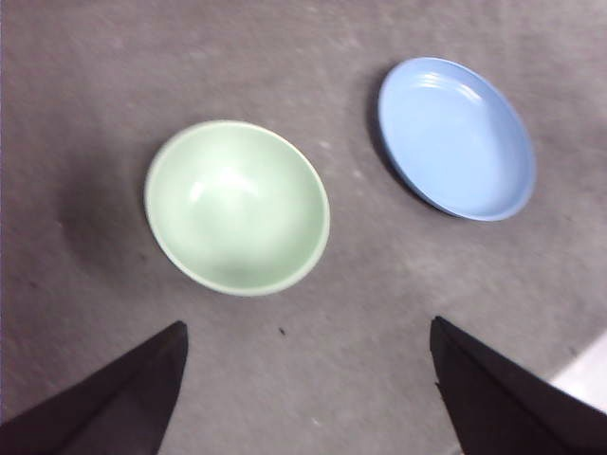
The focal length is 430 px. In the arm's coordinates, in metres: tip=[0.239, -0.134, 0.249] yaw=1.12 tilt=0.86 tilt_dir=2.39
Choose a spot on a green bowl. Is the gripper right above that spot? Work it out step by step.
Green bowl: at (237, 203)
Going straight down, the gripper lands at: (213, 397)
Offset right in the picture ≈ 0.003 m
Offset up in the picture ≈ 0.154 m
Picture right, in the arm's axes = (cos(yaw), sin(yaw)) = (cos(1.12), sin(1.12)) = (0.436, 0.900)
Picture up, in the arm's axes = (-sin(yaw), cos(yaw)) = (-0.900, 0.436)
Move = offset right * picture right + offset up * picture up = 0.003 * (0.436, 0.900) + 0.154 * (-0.900, 0.436) = (-0.137, 0.070) m
Target = tip + move = (0.239, -0.134) + (-0.137, 0.070) = (0.102, -0.064) m
Distance to move = sqrt((-0.137)^2 + 0.070^2) = 0.154 m
Lined up (within 0.02 m)? 0.154 >= 0.02, so no
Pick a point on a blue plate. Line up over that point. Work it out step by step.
Blue plate: at (458, 142)
Going straight down, the gripper lands at: (213, 397)
Offset right in the picture ≈ 0.251 m
Offset up in the picture ≈ 0.278 m
Picture right, in the arm's axes = (cos(yaw), sin(yaw)) = (cos(1.12), sin(1.12)) = (0.436, 0.900)
Picture up, in the arm's axes = (-sin(yaw), cos(yaw)) = (-0.900, 0.436)
Move = offset right * picture right + offset up * picture up = 0.251 * (0.436, 0.900) + 0.278 * (-0.900, 0.436) = (-0.141, 0.347) m
Target = tip + move = (0.239, -0.134) + (-0.141, 0.347) = (0.098, 0.213) m
Distance to move = sqrt((-0.141)^2 + 0.347^2) = 0.375 m
Lined up before moving (within 0.02 m)? 0.375 >= 0.02, so no
